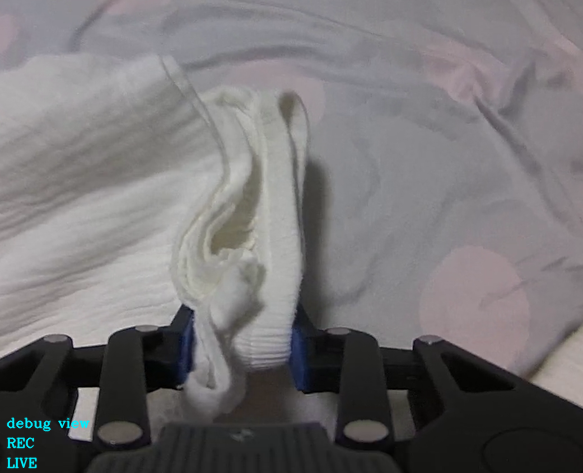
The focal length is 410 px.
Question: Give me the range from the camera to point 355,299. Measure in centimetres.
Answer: I'd estimate 20.9 cm.

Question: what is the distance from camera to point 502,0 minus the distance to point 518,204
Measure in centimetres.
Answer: By about 9.0 cm.

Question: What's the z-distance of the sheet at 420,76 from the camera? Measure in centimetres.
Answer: It's 27.1 cm away.

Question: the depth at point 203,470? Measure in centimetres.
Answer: That's 4.9 cm.

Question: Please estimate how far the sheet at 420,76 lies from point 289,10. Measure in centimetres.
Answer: It's about 11.1 cm.

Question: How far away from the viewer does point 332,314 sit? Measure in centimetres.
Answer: It's about 20.6 cm away.

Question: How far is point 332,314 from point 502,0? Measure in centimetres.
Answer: I'd say 35.2 cm.

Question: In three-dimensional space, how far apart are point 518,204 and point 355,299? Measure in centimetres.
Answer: I get 12.7 cm.

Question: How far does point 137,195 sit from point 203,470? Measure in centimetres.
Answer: Best guess: 12.2 cm.

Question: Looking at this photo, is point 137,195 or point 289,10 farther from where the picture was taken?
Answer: Probably point 289,10.

